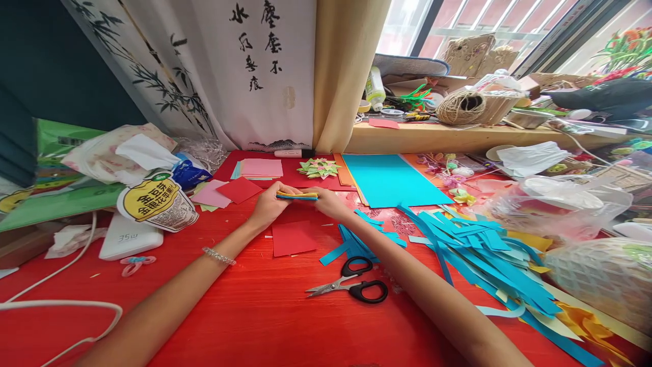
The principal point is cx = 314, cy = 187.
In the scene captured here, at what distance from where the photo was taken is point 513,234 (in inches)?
11.78

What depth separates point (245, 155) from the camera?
509mm

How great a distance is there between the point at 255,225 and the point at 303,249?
0.098m

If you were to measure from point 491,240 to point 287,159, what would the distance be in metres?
0.516

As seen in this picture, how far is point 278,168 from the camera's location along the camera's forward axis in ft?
1.570

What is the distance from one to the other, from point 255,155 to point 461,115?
2.066 feet

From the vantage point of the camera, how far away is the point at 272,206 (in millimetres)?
275

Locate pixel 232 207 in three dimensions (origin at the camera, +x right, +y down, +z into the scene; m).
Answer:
(-0.182, 0.058, 0.358)

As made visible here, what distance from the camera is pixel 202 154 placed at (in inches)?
17.93

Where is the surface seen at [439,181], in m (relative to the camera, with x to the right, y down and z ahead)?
(0.357, -0.021, 0.456)

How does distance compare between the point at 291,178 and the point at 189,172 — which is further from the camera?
the point at 291,178

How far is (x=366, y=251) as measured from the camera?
27.8 cm

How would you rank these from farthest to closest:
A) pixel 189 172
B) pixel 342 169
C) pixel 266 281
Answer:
pixel 342 169, pixel 189 172, pixel 266 281

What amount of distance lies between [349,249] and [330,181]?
0.225 metres

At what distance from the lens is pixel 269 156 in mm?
530

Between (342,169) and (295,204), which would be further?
(342,169)

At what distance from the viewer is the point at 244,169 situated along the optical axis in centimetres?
44.9

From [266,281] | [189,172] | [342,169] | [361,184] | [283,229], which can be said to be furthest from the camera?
[342,169]

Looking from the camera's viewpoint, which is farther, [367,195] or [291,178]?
[291,178]

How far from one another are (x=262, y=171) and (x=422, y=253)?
43.1 cm

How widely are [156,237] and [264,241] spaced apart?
182mm

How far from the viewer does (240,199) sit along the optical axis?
37.1 cm

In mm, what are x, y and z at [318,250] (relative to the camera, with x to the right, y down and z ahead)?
(8, 145, 278)
